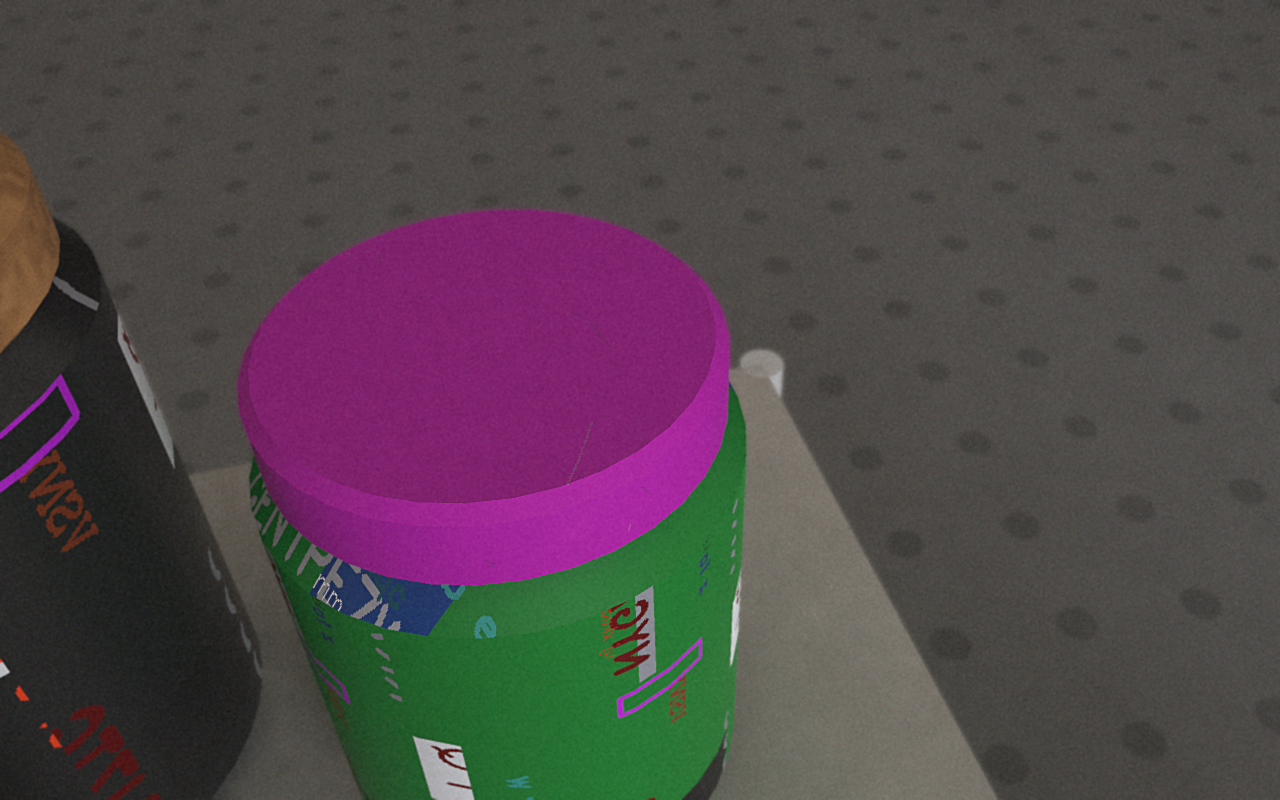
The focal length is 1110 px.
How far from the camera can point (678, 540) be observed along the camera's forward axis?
151 mm

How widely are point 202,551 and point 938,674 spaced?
366 millimetres

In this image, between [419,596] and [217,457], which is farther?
[217,457]

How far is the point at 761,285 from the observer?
0.703 meters

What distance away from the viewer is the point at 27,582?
0.156 m

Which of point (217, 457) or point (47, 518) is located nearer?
point (47, 518)

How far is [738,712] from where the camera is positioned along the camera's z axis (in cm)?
22.5

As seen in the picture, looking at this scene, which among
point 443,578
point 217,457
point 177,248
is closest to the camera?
point 443,578

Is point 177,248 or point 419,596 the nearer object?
point 419,596

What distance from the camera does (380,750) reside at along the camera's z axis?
0.171 meters

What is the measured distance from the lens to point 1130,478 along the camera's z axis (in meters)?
0.569

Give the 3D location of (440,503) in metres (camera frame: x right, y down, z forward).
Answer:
(-0.024, 0.012, 0.133)

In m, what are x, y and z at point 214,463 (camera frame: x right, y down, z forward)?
(-0.229, 0.034, 0.597)

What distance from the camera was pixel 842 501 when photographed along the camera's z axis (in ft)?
1.848

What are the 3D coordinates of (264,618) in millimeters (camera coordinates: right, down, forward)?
(-83, 48, 246)

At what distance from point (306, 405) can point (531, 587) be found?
38 mm

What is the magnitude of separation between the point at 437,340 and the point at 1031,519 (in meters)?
0.458

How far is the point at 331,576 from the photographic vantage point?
14.8 cm

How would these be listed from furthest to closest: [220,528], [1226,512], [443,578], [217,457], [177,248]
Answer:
[177,248], [217,457], [1226,512], [220,528], [443,578]

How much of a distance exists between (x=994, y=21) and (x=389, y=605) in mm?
982

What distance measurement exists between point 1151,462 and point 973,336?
127 millimetres

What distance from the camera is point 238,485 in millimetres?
277

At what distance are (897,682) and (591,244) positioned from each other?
117 mm
